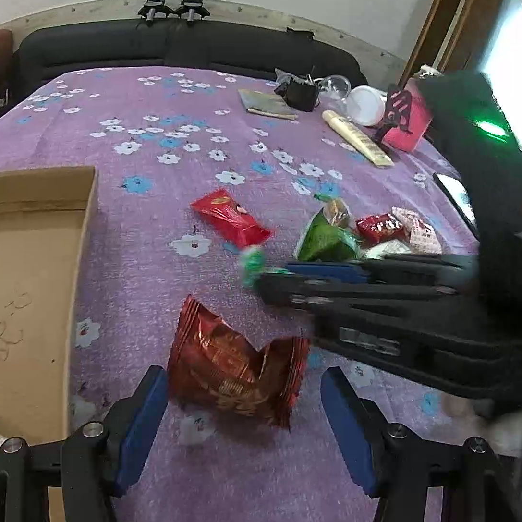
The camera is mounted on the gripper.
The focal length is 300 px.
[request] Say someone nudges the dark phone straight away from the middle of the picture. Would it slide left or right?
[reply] right
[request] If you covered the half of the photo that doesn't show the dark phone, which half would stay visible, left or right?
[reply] right
